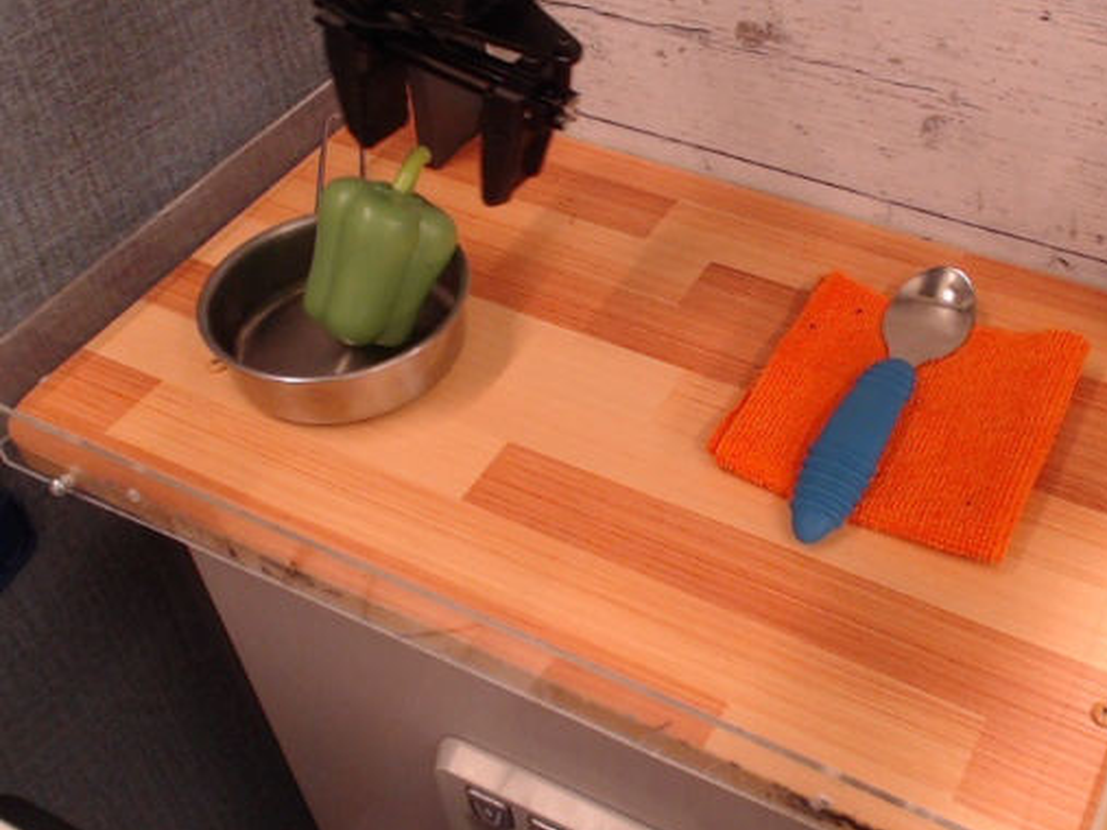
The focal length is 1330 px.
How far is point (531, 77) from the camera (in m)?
0.426
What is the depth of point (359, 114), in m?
0.466
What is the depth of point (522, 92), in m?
0.426
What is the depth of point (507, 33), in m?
0.421
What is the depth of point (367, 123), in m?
0.473
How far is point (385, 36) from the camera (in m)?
0.447
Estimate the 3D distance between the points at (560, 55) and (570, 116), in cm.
2.6
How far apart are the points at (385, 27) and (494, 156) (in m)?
0.057
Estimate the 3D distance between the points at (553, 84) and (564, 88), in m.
0.004
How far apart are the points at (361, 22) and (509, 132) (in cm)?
6.6
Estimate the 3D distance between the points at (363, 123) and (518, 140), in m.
0.070
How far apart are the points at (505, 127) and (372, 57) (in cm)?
6.2
